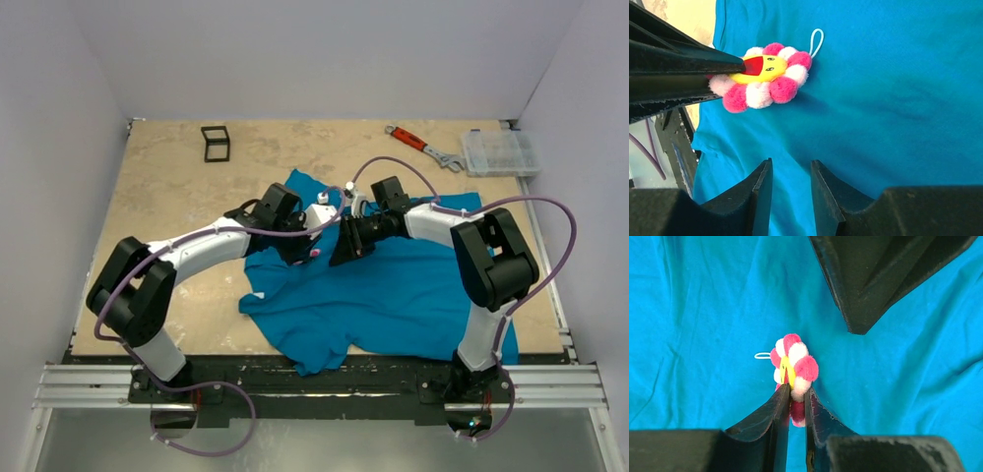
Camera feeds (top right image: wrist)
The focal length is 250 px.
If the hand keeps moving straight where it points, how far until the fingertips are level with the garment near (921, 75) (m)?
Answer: Still 0.017 metres.
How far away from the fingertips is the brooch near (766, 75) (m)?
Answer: 0.053 metres in a straight line.
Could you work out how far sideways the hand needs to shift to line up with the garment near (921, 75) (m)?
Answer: 0.066 metres to the right, roughly.
